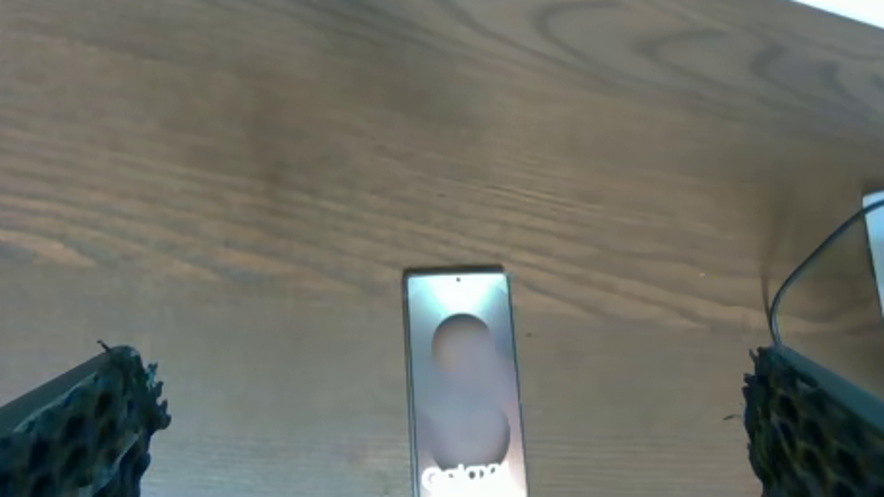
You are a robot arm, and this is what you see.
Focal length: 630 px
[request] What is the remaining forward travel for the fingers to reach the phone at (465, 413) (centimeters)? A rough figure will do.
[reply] 23 centimeters.
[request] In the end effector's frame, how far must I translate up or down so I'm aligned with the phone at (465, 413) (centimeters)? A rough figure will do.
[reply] 26 centimeters down.
